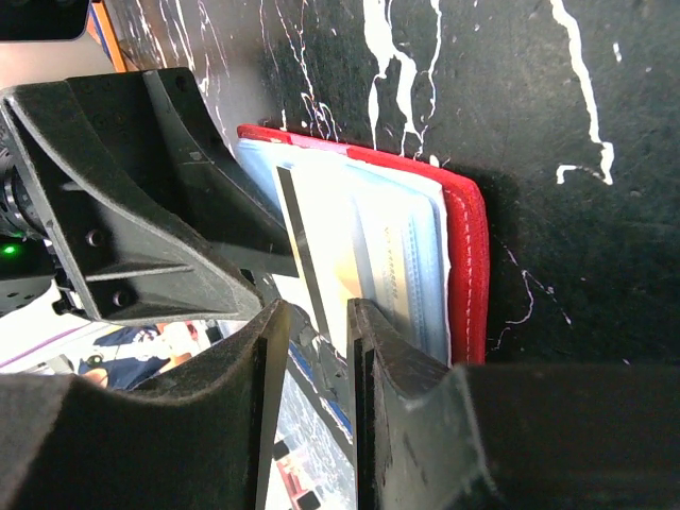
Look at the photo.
(1) Compute the depth of the spot at (312, 240) in camera coordinates. (Unit: inches) Roughly is fine.
Solution: 6 inches
(2) How far is the pale blue plastic sleeves located at (408, 250) from me, looking through this camera? (Unit: inches) Roughly is fine.
Solution: 4 inches
(3) What depth does the camera see the spot at (181, 56) at? (Unit: inches) Roughly is fine.
Solution: 11 inches
(4) Calculate the distance from the spot at (533, 34) to the spot at (312, 240). (Unit: inches) Roughly is fine.
Solution: 4 inches
(5) From where this photo was taken, how far away is the spot at (413, 315)? (Unit: inches) Roughly is fine.
Solution: 5 inches
(6) what is distance between the spot at (413, 315) and the spot at (181, 56)
(Unit: inches) Roughly is fine.
Solution: 10 inches
(7) In this picture, how far from the camera is the spot at (533, 34)? (Unit: inches) Roughly is fine.
Solution: 3 inches
